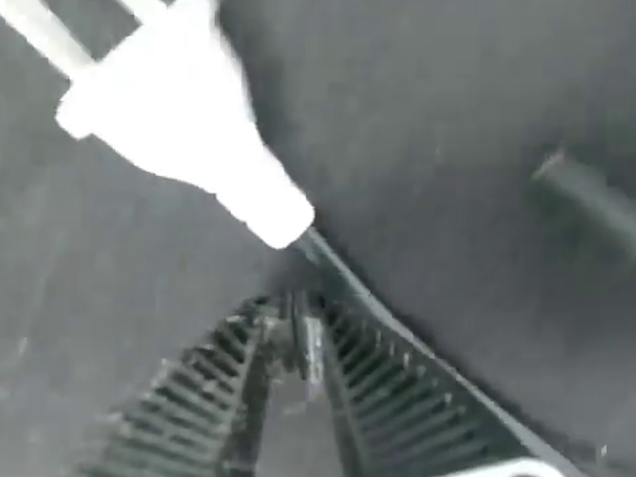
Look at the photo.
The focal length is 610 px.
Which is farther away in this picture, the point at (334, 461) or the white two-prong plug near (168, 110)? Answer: The point at (334, 461).
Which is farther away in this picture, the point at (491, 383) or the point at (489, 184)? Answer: The point at (491, 383).
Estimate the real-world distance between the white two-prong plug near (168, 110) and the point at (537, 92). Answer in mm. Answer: 56 millimetres.
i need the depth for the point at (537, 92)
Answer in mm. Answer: 92 millimetres.
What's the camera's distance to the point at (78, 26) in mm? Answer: 92 millimetres.
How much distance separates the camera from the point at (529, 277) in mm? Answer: 111 millimetres.
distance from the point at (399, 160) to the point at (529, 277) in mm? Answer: 34 millimetres.
